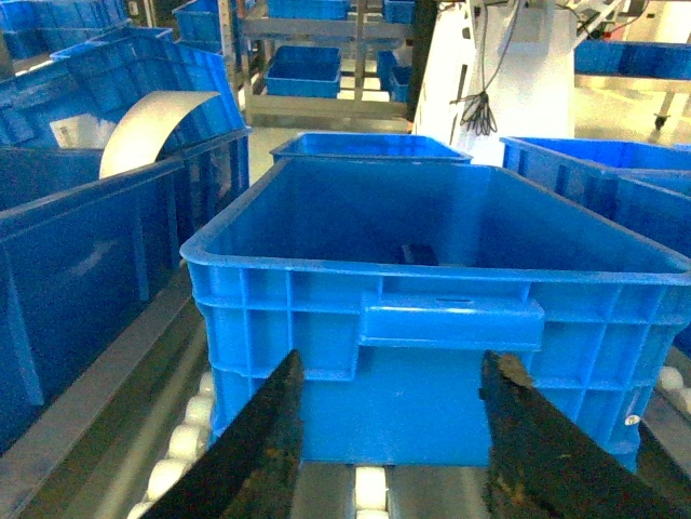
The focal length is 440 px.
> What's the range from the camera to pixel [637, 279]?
9.5 inches
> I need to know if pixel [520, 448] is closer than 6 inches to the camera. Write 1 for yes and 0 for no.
1
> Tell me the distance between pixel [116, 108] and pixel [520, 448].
28.4 inches
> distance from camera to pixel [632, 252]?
12.5 inches
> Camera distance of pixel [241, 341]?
10.5 inches
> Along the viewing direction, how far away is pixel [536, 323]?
9.4 inches
